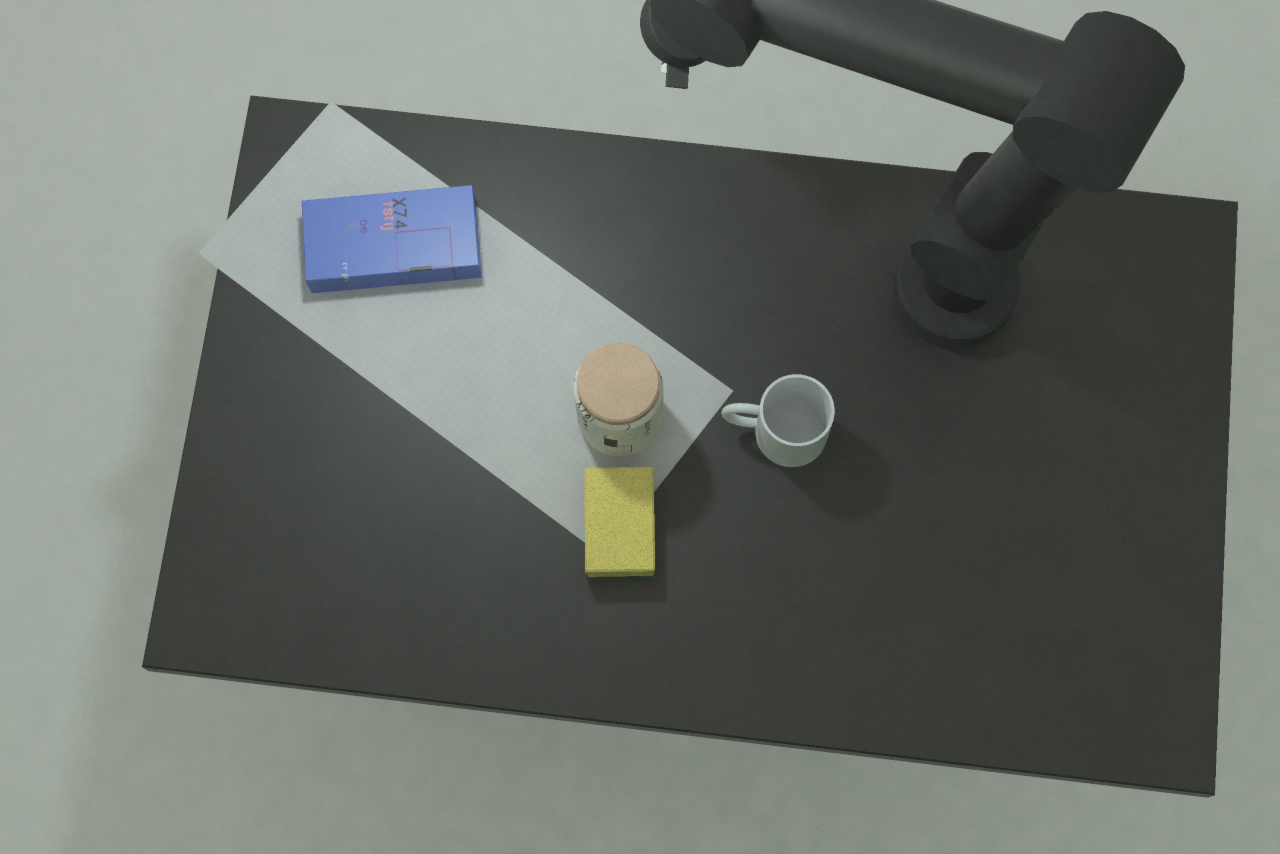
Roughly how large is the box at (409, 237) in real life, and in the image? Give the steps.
Actual span ≈ 18.0 cm
Opposite edges: (304, 247), (477, 231)
Apparent span = √((477 − 304)² + (247 − 231)²) = 174 px
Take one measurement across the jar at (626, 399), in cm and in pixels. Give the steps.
Actual span ≈ 8.4 cm
Opposite edges: (575, 399), (662, 399)
Apparent span = 662 − 575 = 87 px
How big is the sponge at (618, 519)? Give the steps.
Actual span ≈ 11.2 cm
Opposite edges: (618, 467), (620, 577)
Apparent span = √((620 − 618)² + (577 − 467)²) = 110 px
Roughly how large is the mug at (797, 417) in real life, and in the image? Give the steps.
Actual span ≈ 8.7 cm
Opposite edges: (757, 439), (832, 400)
Apparent span = √((832 − 757)² + (439 − 400)²) = 85 px
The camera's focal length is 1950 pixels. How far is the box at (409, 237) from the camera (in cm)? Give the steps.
Distance = focal length × actual span ÷ apparent span = 1950 × 18.0 ÷ 174 = 201.7 cm
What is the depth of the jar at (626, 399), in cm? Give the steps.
Distance = focal length × actual span ÷ apparent span = 1950 × 8.4 ÷ 87 = 188.3 cm
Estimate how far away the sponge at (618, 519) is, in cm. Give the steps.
Distance = focal length × actual span ÷ apparent span = 1950 × 11.2 ÷ 110 = 198.5 cm
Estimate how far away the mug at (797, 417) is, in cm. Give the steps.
Distance = focal length × actual span ÷ apparent span = 1950 × 8.7 ÷ 85 = 199.6 cm
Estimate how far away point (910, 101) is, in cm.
279.4
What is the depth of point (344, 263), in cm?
202.0
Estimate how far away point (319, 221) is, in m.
2.033
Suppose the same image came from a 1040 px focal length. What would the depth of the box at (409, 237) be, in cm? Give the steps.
Distance = focal length × actual span ÷ apparent span = 1040 × 18.0 ÷ 174 = 107.6 cm
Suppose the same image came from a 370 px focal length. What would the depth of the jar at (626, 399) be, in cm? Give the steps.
Distance = focal length × actual span ÷ apparent span = 370 × 8.4 ÷ 87 = 35.7 cm
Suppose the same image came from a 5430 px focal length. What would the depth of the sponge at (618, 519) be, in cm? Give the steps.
Distance = focal length × actual span ÷ apparent span = 5430 × 11.2 ÷ 110 = 552.9 cm
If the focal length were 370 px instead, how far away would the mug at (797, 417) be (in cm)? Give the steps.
Distance = focal length × actual span ÷ apparent span = 370 × 8.7 ÷ 85 = 37.9 cm
